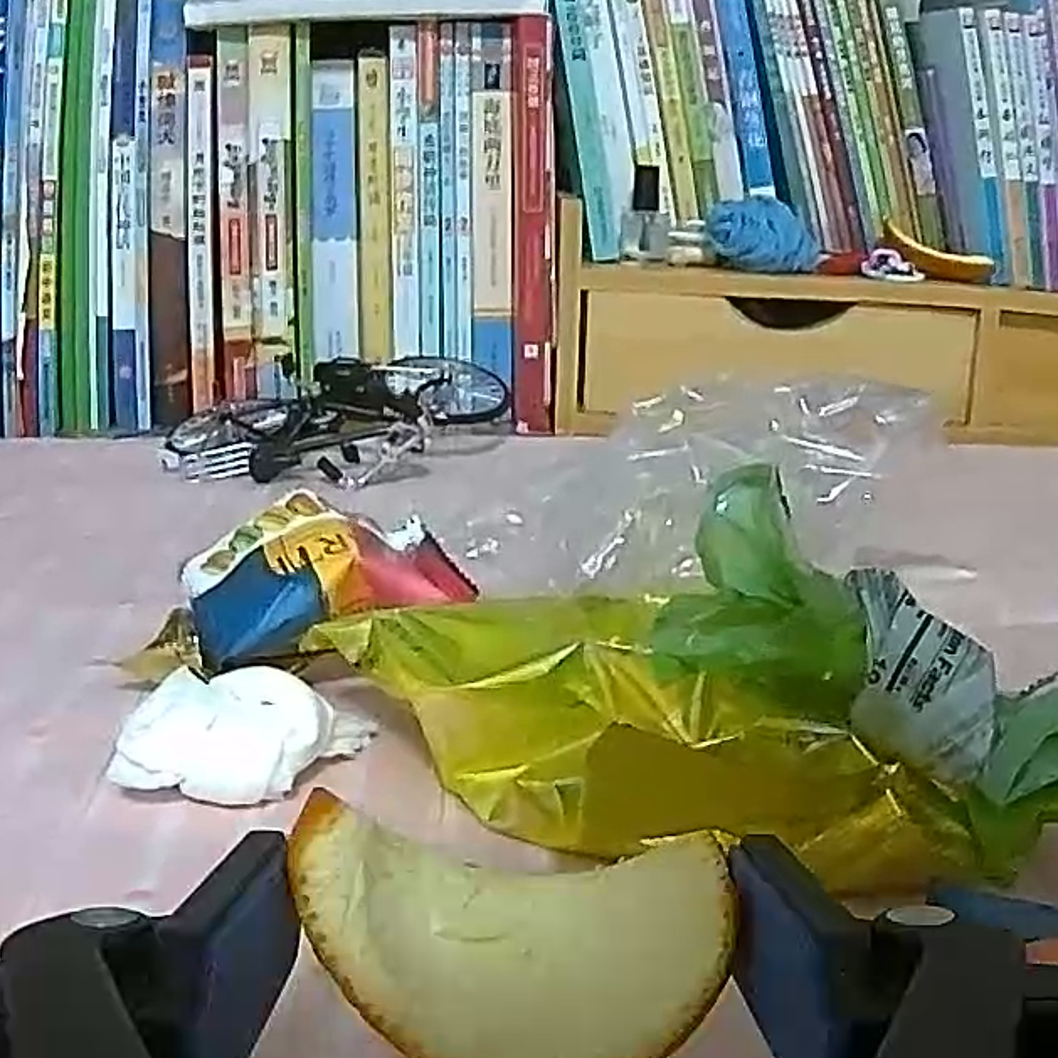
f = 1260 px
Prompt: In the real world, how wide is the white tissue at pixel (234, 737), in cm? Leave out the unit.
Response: 3.4

